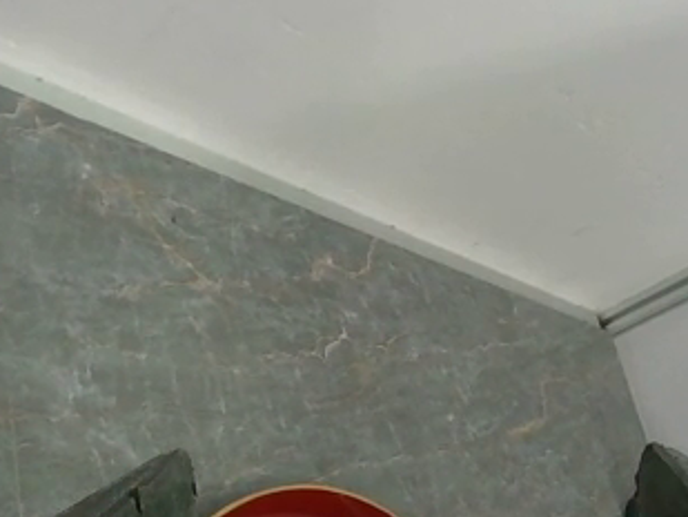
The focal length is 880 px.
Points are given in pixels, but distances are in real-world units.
the point at 328,382 → the point at 649,310 length: 571 mm.
the point at 682,498 → the point at 499,462 length: 634 mm.
the point at 404,250 → the point at 123,121 length: 278 mm.
shallower of the point at 649,310 and the point at 123,121: The point at 123,121.
the point at 328,382 or the point at 404,250 farther away: The point at 404,250.
